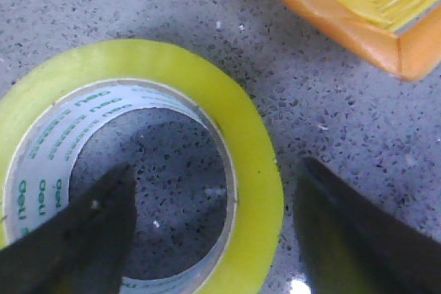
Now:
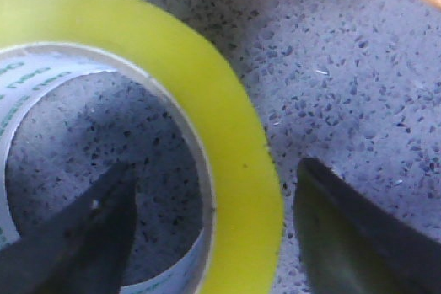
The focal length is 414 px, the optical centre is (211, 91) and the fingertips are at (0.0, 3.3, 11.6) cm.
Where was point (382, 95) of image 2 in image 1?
[365, 142]
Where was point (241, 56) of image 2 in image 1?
[258, 104]
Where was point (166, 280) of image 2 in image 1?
[182, 276]
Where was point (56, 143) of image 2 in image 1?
[111, 159]
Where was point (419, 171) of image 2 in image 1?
[393, 203]
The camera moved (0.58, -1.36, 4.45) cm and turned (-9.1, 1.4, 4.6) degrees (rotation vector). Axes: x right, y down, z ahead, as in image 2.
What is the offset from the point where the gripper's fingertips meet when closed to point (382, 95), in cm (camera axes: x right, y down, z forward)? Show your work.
In image 1: (365, 142)
Lens distortion: small
With the camera's turn undone = (365, 142) rotated by (9.1, -1.4, -4.6) degrees = (354, 64)
Disparity in y = 64 - 95 = -31 px
Pixels from centre = 64 - 91 = -27 px
Depth = (focal length · move down - pixels from centre · move ahead) / disparity = (414 · (-1.36) - (-27) · 4.45) / (-31) = (-563.04 - (-120.15)) / (-31) = -442.89 / (-31) = 14.3 cm
Right of the camera = (x - centre x) · depth / focal length = (382 - 211) · 14.3 / 414 = 5.9 cm
Down from the camera = (y - centre y) · depth / focal length = (95 - 91) · 14.3 / 414 = 0.1 cm
From the fingertips = (right, down, depth) - fingertips = (5.9, 0.1, 14.3) - (0.0, 3.3, 11.6) = (5.9, -3.2, 2.7) cm
Would the fingertips close on that exact spot? no
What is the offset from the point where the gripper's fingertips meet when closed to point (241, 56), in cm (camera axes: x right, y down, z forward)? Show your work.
In image 1: (258, 104)
Lens distortion: small
With the camera's turn undone = (258, 104) rotated by (9.1, -1.4, -4.6) degrees = (246, 35)
Disparity in y = 35 - 56 = -21 px
Pixels from centre = 35 - 91 = -56 px
Depth = (focal length · move down - pixels from centre · move ahead) / disparity = (414 · (-1.36) - (-56) · 4.45) / (-21) = (-563.04 - (-249.2)) / (-21) = -313.84 / (-21) = 14.9 cm
Right of the camera = (x - centre x) · depth / focal length = (241 - 211) · 14.9 / 414 = 1.1 cm
Down from the camera = (y - centre y) · depth / focal length = (56 - 91) · 14.9 / 414 = -1.3 cm
From the fingertips = (right, down, depth) - fingertips = (1.1, -1.3, 14.9) - (0.0, 3.3, 11.6) = (1.1, -4.6, 3.3) cm
Would the fingertips close on that exact spot? no
